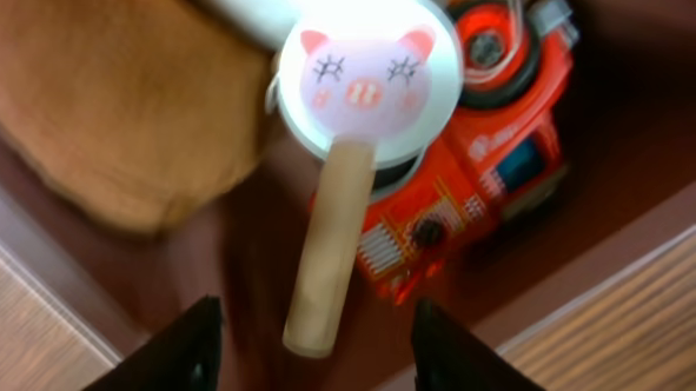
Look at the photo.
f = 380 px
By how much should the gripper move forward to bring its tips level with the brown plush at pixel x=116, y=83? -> The brown plush at pixel x=116, y=83: 28mm.
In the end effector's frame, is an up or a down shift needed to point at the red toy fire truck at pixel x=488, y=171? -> In the gripper's own frame, the vertical direction toward the red toy fire truck at pixel x=488, y=171 is up.
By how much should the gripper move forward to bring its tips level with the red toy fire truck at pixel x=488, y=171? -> The red toy fire truck at pixel x=488, y=171: 36mm.
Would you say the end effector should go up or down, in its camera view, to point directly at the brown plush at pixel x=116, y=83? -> Go up to aim at the brown plush at pixel x=116, y=83.
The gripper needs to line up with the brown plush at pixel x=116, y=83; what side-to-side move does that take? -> Probably 52mm to the left.
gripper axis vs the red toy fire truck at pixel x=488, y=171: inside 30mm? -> No.
